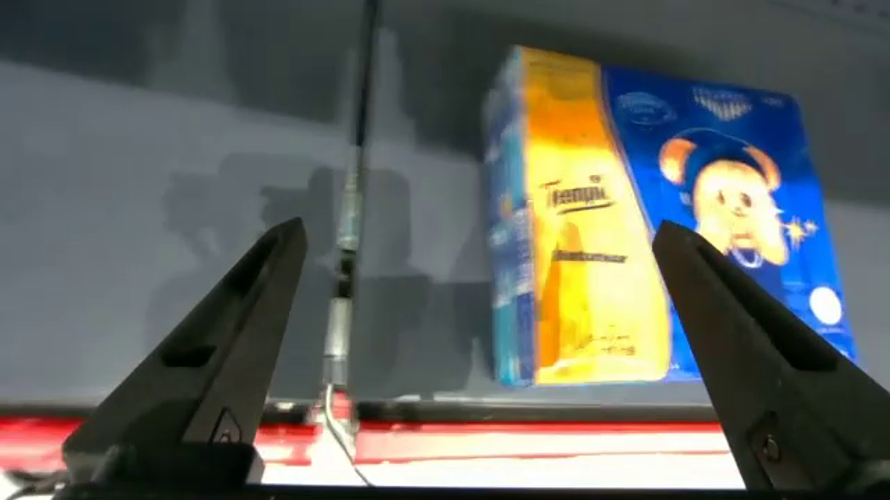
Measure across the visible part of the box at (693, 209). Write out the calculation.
Real size ≈ 16.1 cm
Endpoints: (487, 221), (822, 202)
Apparent size = √((822 − 487)² + (221 − 202)²) = 336 px
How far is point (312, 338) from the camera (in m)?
0.20
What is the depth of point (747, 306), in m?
0.09
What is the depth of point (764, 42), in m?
0.32
